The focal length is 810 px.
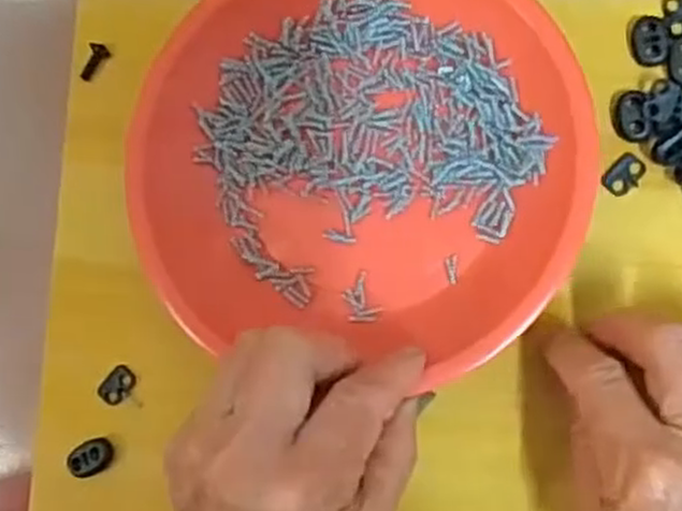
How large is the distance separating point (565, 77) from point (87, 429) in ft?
0.858

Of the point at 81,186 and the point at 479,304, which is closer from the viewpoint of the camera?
the point at 479,304

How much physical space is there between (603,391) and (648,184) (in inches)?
4.02

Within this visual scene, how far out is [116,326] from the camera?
0.380 metres

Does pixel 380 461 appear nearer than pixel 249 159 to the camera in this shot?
Yes

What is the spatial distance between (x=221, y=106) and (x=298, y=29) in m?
0.049

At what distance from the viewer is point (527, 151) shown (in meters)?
0.338

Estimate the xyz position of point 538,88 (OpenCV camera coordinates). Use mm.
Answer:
(82, -69, 335)

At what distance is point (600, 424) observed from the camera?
28.0 centimetres

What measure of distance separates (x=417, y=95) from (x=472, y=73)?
26 millimetres

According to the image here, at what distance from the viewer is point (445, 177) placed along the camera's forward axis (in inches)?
13.84

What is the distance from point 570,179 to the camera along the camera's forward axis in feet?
1.058

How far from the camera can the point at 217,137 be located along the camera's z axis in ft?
1.218

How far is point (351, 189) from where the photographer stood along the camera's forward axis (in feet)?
1.180

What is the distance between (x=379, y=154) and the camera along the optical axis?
14.13 inches

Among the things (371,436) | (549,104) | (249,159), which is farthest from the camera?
(249,159)

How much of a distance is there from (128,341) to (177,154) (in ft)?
0.296

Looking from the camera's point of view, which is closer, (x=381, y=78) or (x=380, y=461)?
(x=380, y=461)

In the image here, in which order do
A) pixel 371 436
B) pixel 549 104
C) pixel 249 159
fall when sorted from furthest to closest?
pixel 249 159, pixel 549 104, pixel 371 436

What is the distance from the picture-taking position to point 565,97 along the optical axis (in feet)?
1.070

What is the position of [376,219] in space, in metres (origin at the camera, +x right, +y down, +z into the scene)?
(0.016, -0.016, 0.357)

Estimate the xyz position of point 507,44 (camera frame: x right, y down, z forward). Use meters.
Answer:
(0.070, -0.089, 0.341)
